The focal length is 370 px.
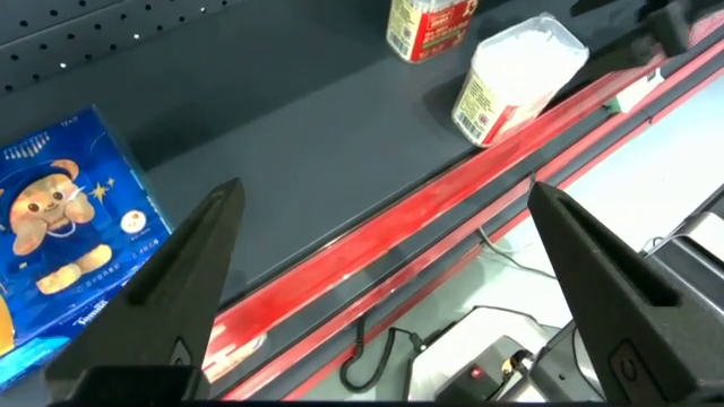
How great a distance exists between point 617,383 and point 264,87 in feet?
1.210

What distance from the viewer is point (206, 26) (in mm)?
404

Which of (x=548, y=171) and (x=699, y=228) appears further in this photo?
(x=548, y=171)

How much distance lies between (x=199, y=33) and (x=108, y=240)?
10.37 inches

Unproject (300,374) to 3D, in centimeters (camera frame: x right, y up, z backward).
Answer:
(-17.0, -47.4, -106.5)

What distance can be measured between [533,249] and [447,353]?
0.602 m

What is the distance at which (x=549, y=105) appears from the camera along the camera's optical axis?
1.267 ft

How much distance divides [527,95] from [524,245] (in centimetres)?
120.7

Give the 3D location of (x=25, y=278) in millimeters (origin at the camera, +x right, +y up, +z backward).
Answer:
(-214, -43, -236)

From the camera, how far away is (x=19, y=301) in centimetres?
23.1

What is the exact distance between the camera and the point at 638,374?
0.254 feet

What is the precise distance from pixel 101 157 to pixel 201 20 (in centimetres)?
21.8

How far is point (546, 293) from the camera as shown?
1314 mm

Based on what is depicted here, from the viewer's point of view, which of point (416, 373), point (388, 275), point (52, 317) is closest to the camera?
point (52, 317)

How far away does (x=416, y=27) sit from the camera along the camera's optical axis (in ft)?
1.162

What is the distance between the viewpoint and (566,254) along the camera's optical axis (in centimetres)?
10.6

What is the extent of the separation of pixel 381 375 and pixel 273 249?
1017 mm

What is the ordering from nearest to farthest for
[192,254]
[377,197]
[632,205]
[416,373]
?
1. [192,254]
2. [377,197]
3. [416,373]
4. [632,205]

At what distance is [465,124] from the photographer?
0.356m

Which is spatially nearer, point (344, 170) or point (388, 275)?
point (344, 170)

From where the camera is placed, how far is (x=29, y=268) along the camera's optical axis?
238 millimetres

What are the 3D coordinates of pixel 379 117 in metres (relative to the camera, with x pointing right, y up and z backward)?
(0.020, 0.093, -0.367)

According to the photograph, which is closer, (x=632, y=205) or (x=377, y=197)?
(x=377, y=197)
